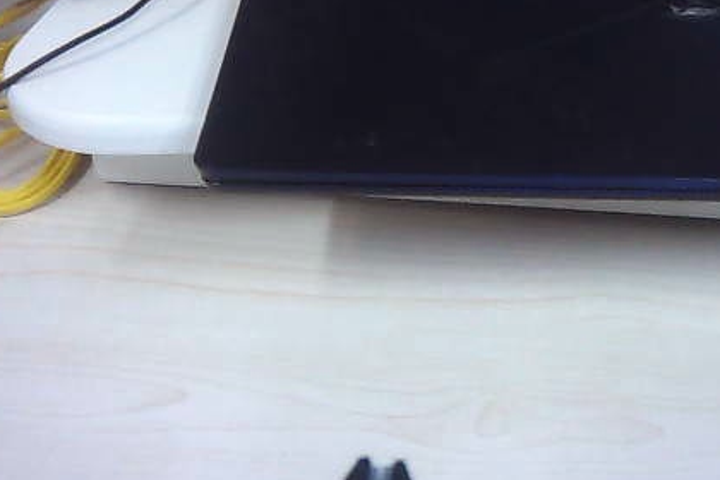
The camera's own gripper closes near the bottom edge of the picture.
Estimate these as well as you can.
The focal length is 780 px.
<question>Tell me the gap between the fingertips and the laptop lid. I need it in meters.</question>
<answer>The straight-line distance between the gripper tips and the laptop lid is 0.220 metres.</answer>
